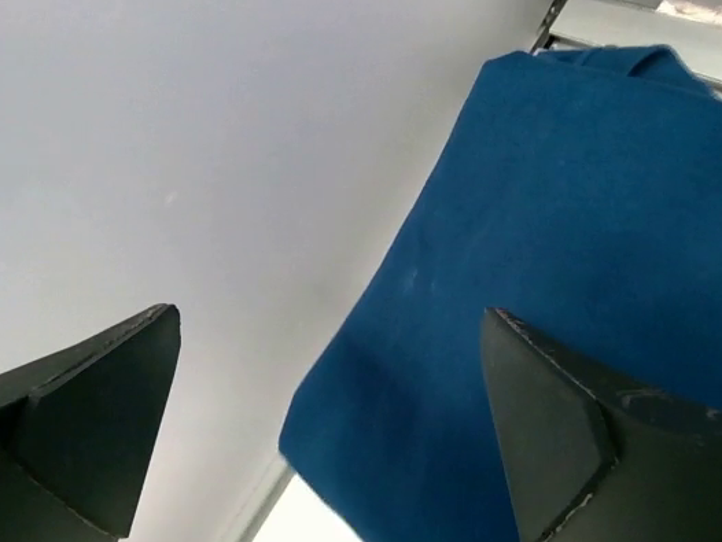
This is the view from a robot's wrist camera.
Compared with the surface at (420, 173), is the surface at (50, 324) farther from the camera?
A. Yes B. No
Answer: B
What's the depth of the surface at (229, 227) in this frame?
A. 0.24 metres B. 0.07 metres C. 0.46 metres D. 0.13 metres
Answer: A
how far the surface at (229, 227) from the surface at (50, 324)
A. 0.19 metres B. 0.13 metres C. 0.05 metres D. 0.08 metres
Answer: D
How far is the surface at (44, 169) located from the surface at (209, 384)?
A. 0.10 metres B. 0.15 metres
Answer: B
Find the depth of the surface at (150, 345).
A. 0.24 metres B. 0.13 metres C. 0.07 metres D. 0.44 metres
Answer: B
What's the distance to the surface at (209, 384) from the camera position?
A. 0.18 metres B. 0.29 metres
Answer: B
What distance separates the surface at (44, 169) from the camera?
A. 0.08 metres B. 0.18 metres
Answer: B
